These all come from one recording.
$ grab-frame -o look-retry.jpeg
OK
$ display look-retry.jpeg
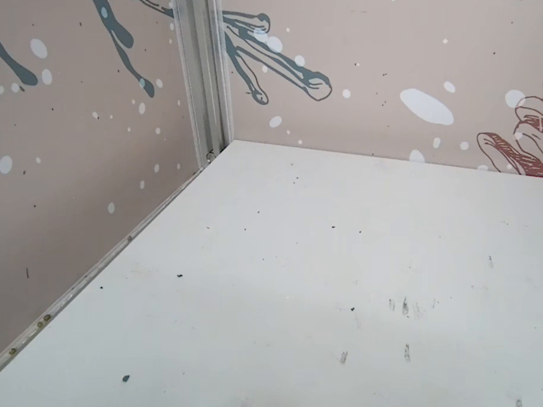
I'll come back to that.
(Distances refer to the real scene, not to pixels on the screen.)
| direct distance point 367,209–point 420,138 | 15 cm |
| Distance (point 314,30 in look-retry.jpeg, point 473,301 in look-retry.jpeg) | 33 cm |
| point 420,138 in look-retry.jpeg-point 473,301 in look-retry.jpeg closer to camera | Point 473,301 in look-retry.jpeg |
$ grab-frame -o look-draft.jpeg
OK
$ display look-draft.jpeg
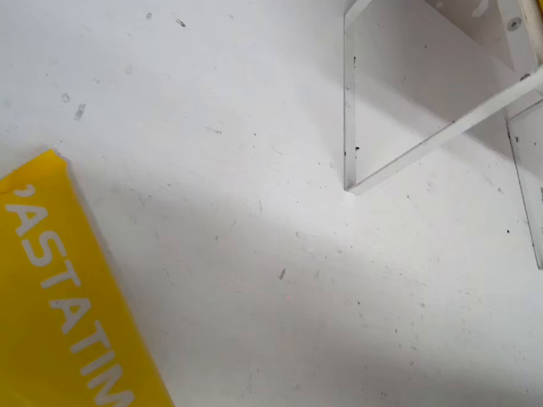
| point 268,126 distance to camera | 32 cm |
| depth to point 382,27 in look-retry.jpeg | 44 cm |
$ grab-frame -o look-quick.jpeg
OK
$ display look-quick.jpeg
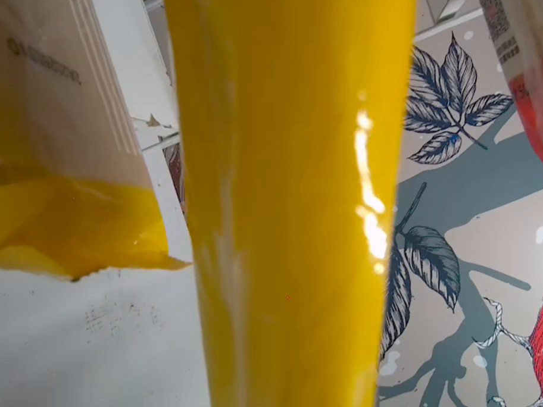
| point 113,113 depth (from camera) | 13 cm |
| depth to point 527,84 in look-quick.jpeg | 16 cm |
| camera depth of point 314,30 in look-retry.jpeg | 46 cm |
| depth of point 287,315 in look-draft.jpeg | 27 cm |
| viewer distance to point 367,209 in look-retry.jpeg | 38 cm |
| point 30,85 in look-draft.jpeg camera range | 24 cm |
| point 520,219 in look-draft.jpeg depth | 47 cm |
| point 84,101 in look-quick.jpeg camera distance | 11 cm |
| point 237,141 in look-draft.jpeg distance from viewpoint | 30 cm |
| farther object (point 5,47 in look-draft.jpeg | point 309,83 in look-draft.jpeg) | Point 309,83 in look-draft.jpeg |
